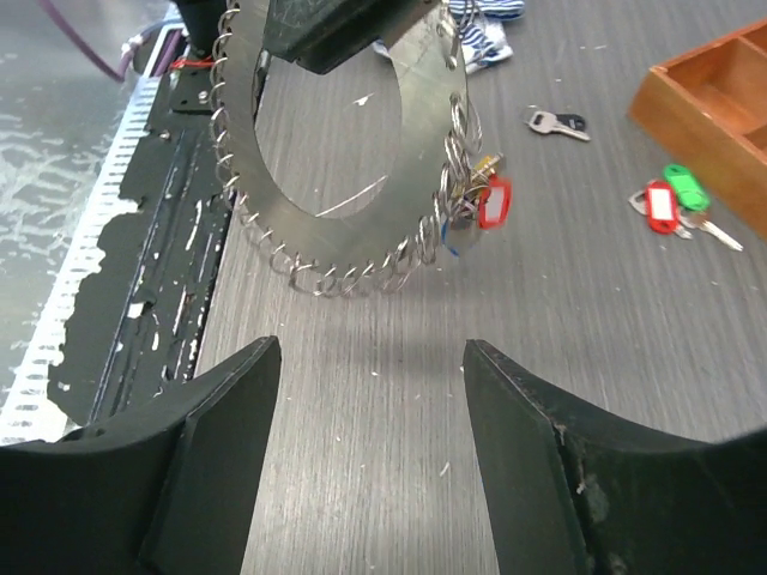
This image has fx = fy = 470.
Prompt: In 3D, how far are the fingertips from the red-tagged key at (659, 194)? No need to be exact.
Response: roughly 34 cm

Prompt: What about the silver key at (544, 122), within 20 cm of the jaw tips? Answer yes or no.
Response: no

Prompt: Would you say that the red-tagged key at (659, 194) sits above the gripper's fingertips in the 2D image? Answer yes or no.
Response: yes

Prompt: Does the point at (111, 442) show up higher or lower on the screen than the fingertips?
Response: lower

